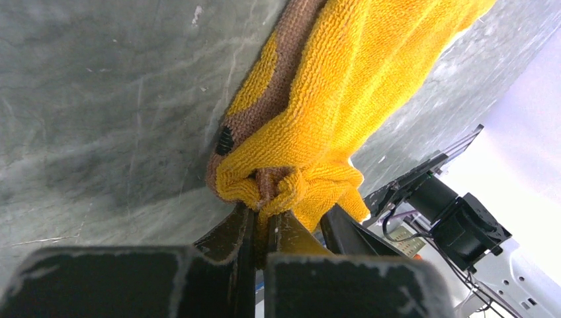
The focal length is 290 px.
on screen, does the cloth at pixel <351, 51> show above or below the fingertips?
Above
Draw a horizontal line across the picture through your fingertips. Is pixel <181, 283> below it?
Yes
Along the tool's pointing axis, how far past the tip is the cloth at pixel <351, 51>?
2.5cm
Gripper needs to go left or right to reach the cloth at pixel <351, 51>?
Right
